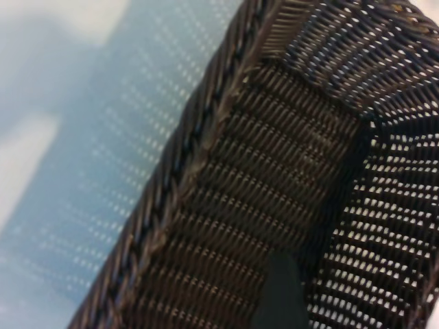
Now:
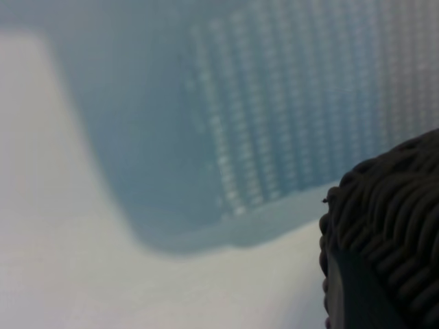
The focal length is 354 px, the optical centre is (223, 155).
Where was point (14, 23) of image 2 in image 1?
out of view
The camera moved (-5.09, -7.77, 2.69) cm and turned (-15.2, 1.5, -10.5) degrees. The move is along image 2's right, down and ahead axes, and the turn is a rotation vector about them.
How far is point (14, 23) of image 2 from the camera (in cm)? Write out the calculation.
Same point in image 1: out of view, so can't triangulate
Depth ≈ 16.0 cm
